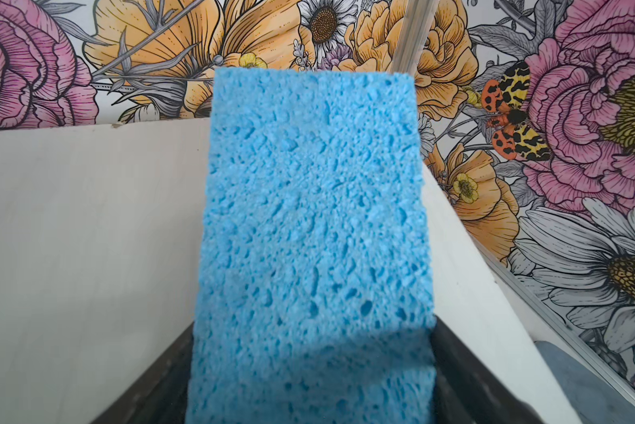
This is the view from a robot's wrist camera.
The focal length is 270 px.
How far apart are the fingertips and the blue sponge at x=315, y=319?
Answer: 18mm
